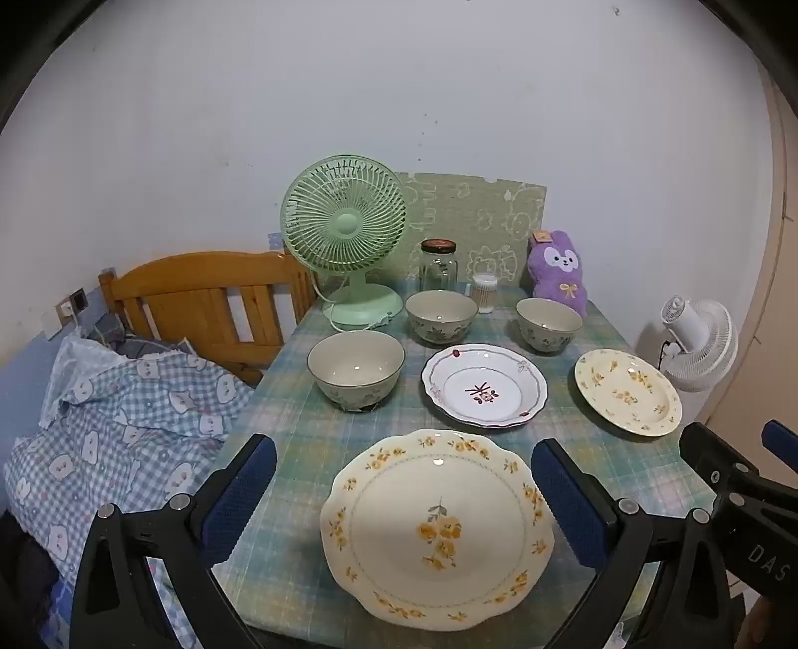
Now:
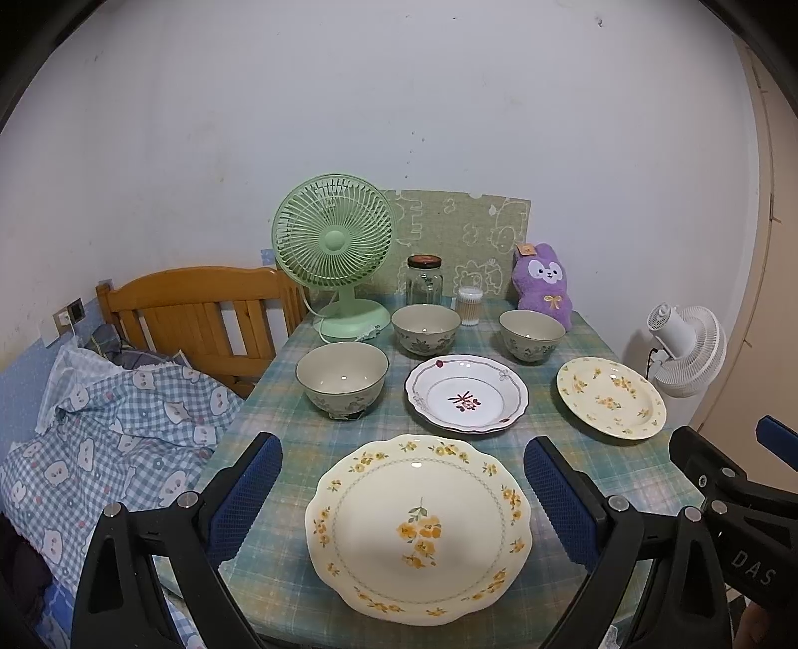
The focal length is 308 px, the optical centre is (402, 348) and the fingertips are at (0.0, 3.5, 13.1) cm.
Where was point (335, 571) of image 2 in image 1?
[354, 575]
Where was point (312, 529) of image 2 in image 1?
[329, 532]
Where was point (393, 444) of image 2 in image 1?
[412, 439]
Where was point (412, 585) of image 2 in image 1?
[432, 588]
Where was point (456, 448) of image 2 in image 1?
[476, 443]
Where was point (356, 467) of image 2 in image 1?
[373, 464]
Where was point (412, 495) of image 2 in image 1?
[431, 493]
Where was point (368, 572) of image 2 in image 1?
[387, 575]
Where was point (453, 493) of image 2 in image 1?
[473, 492]
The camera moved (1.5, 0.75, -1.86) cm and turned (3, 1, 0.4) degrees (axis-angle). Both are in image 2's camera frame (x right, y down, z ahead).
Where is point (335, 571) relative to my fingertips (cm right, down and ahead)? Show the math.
Same point in image 1: (354, 575)
Lens distortion: too large to triangulate
Depth ≈ 21.0 cm
Right of the camera ≈ -5.7 cm
Down from the camera ≈ 19.3 cm
From the fingertips = (right, down, depth) - fingertips = (-5.7, 19.3, 21.0) - (0.0, 3.5, 13.1) = (-5.7, 15.8, 7.9) cm
Would the fingertips close on that exact spot? no
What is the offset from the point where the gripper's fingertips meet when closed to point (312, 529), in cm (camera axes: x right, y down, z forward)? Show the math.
Same point in image 1: (329, 532)
Lens distortion: large, but it has little effect on this depth
With the camera's turn undone = (329, 532) rotated by (-3, -1, -0.4) degrees = (322, 556)
Shift in y = 556 - 529 = 27 px
Pixels from centre = 556 - 348 = 208 px
Depth = (focal length * move down - pixels from centre * move ahead) / shift = (308 * 0.75 - 208 * (-1.86)) / 27 = (231 - (-386.88)) / 27 = 617.88 / 27 = 22.9 cm
Right of the camera ≈ -7.9 cm
Down from the camera ≈ 16.0 cm
From the fingertips = (right, down, depth) - fingertips = (-7.9, 16.0, 22.9) - (0.0, 3.5, 13.1) = (-7.9, 12.5, 9.8) cm
Would the fingertips close on that exact spot? no
